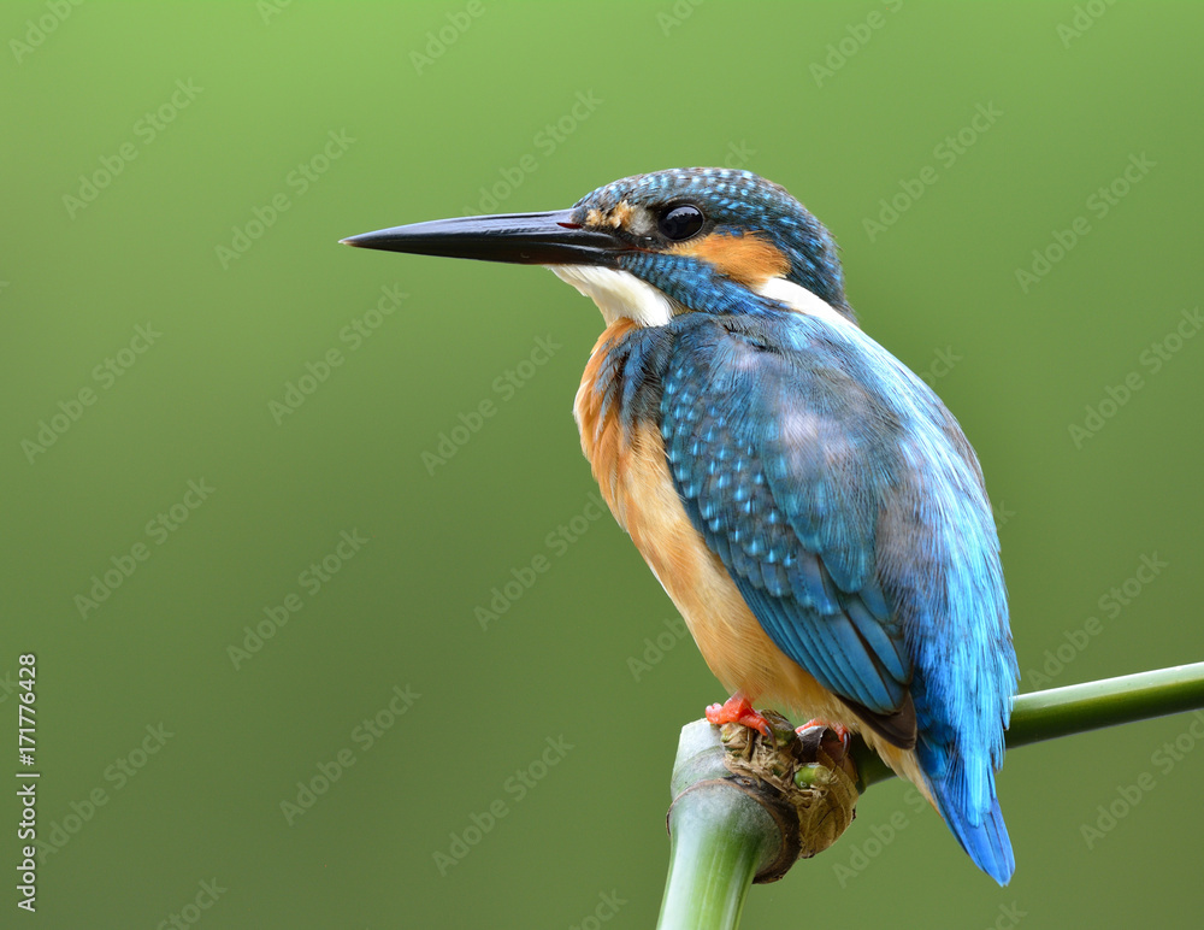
will need to grip the kingfisher bird at (780, 471), how wide is it Answer: Around 5 centimeters, I'd say.
Say the depth of the kingfisher bird at (780, 471). Answer: The camera is 27 centimeters from the kingfisher bird at (780, 471).
